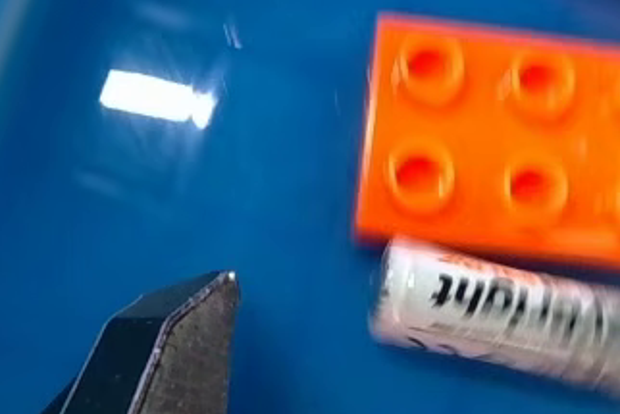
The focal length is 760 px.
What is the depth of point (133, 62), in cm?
11.3
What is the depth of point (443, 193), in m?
0.099
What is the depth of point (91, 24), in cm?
11.3
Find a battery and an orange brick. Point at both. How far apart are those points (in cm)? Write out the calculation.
Battery: at (592, 336), depth ≈ 10.3 cm
Orange brick: at (515, 143), depth ≈ 10.2 cm
Difference in the image plane ≈ 2.8 cm
Depth difference = 10.3 − 10.2 = 0.1 cm
Distance = √(difference in the image plane² + depth difference²) = √(2.8² + 0.1²) = 2.8 cm
